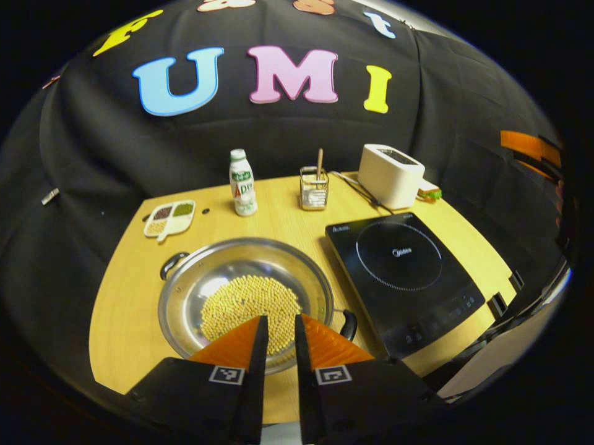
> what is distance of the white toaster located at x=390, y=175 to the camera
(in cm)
52
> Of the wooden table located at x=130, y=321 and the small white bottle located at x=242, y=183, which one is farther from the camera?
small white bottle
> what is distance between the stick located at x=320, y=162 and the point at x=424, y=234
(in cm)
38
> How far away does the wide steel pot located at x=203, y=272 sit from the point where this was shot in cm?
33
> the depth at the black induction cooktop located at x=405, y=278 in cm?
31
